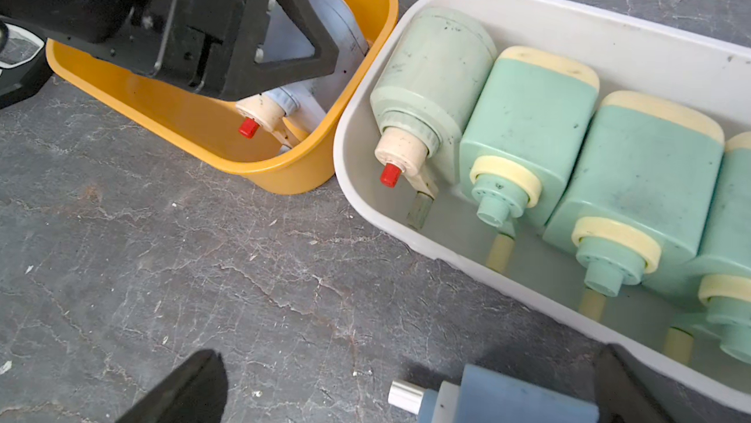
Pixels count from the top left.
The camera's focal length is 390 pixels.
For the fingertips to be even with the white bin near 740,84, the arm must advance 5.9 inches.
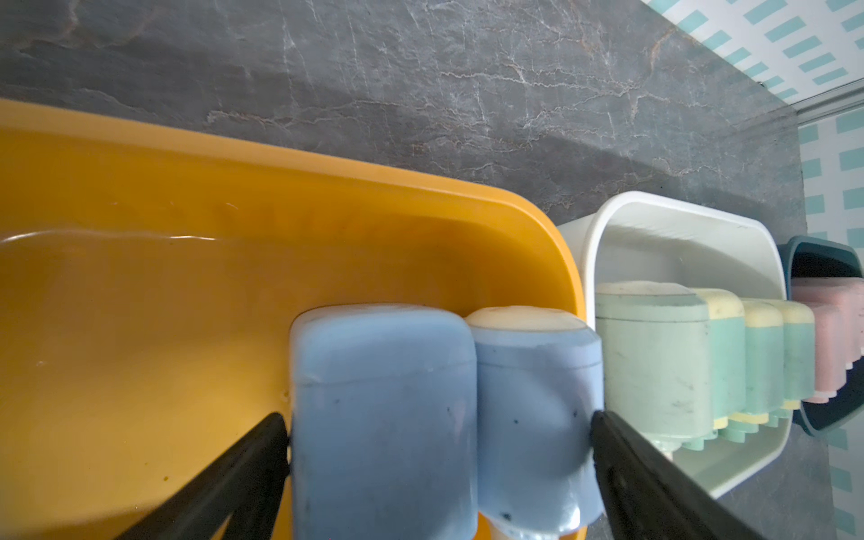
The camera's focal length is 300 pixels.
For the fingertips to be even with the white tub near 649,237, the arm must advance 6.6 inches.
